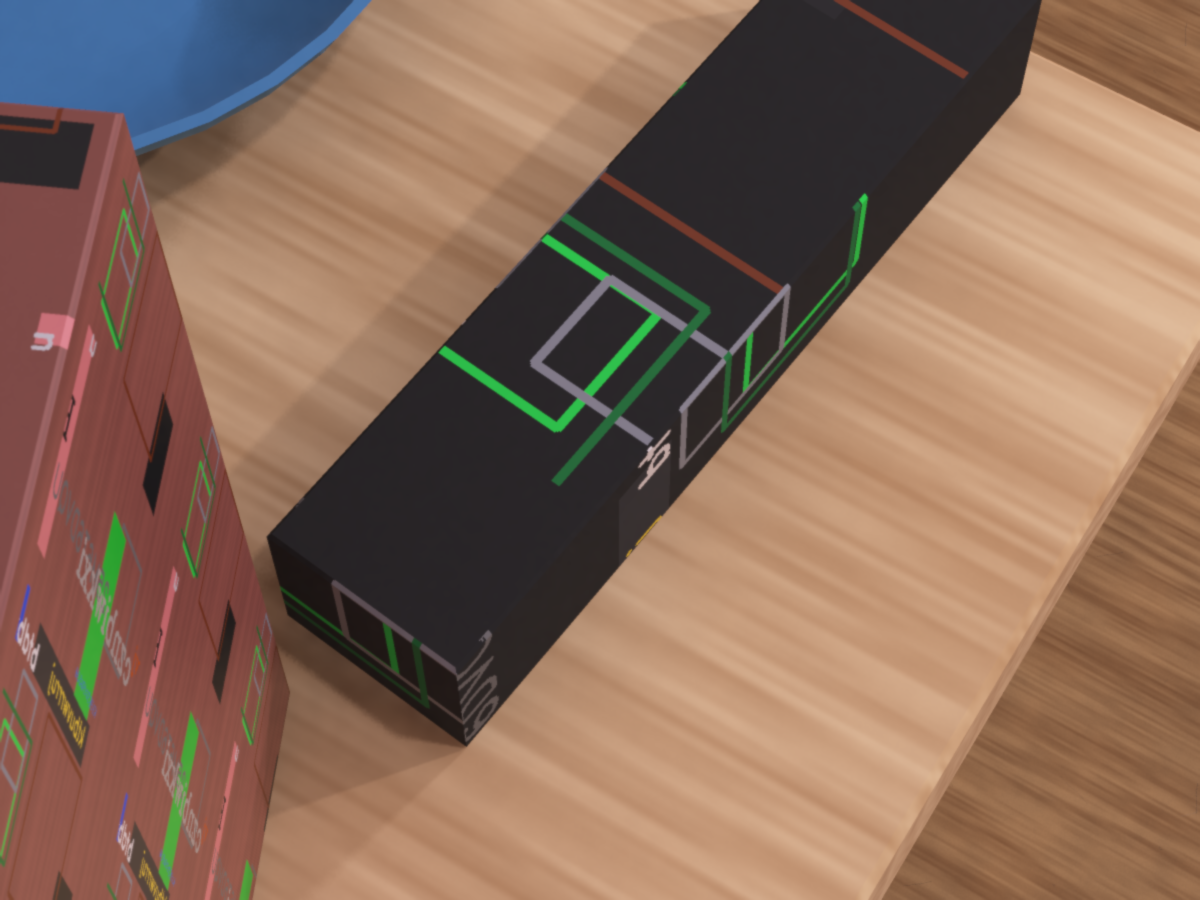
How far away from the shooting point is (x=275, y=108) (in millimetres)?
587

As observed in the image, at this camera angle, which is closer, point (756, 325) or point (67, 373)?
point (67, 373)

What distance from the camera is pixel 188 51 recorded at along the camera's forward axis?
23.18 inches

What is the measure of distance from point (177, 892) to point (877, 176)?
204mm

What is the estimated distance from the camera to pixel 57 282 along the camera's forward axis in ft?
1.10

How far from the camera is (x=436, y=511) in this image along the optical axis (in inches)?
19.66

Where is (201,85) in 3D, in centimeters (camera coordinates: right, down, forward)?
(-8.6, -7.9, 57.7)

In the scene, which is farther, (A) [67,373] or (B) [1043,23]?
(B) [1043,23]

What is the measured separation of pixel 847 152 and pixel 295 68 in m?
0.11

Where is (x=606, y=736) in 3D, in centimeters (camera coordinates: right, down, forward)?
(0.1, 5.6, 51.9)

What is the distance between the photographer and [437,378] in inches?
20.18

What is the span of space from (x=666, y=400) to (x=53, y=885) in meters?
0.19

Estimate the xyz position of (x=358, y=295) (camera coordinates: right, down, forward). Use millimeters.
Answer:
(-51, -33, 565)

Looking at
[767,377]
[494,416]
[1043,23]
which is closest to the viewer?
[494,416]

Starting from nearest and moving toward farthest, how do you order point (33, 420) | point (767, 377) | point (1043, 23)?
point (33, 420) < point (767, 377) < point (1043, 23)

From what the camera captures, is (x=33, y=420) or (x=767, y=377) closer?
(x=33, y=420)

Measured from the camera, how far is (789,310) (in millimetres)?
531

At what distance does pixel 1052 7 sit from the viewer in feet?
5.71

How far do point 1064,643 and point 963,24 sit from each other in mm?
1019

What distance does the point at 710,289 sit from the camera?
1.710ft

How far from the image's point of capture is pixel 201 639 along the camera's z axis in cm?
43.1

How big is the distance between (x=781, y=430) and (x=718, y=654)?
0.170 feet
